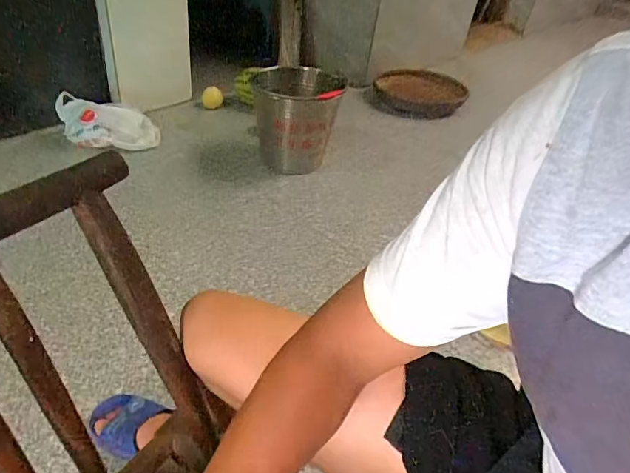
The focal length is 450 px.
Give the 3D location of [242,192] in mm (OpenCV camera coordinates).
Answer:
(-223, -133, 1345)

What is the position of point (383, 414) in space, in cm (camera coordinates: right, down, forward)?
(6.2, 16.7, 43.7)

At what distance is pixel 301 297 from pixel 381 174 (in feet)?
2.24

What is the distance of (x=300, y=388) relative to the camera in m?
0.37

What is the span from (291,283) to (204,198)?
0.39m

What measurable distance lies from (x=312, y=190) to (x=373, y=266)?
1.10 metres

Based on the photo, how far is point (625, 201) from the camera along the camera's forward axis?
22.5 cm

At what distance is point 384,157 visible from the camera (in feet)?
5.40

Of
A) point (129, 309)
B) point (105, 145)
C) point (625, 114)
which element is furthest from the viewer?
point (105, 145)

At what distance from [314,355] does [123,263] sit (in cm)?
19.2

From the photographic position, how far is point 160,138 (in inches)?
56.28

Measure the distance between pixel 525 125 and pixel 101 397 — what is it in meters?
0.86

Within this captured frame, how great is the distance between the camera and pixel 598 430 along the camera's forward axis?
0.26 meters

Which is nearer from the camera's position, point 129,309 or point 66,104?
point 129,309

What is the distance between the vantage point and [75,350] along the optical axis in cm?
88.5

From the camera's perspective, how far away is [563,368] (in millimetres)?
269

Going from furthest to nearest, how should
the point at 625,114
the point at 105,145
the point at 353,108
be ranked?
the point at 353,108
the point at 105,145
the point at 625,114

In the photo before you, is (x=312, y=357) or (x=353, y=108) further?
(x=353, y=108)

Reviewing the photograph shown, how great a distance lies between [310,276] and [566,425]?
0.91 meters

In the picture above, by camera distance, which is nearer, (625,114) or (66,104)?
(625,114)

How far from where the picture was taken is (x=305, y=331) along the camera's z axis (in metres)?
0.39

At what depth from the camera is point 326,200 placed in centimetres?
145.1

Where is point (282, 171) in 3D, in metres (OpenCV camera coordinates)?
(-0.124, -0.235, 1.610)
